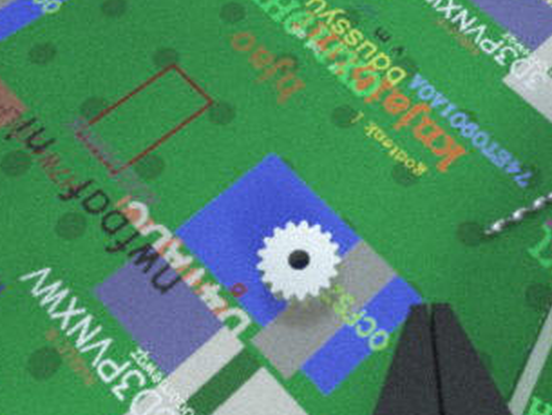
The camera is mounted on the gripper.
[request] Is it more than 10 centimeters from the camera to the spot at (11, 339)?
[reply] yes
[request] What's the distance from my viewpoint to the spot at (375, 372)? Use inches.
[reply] 7.1
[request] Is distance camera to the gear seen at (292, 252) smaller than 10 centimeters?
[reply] no
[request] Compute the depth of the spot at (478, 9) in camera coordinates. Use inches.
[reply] 9.1
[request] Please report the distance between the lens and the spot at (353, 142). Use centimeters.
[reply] 21.4
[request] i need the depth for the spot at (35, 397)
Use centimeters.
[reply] 19.4
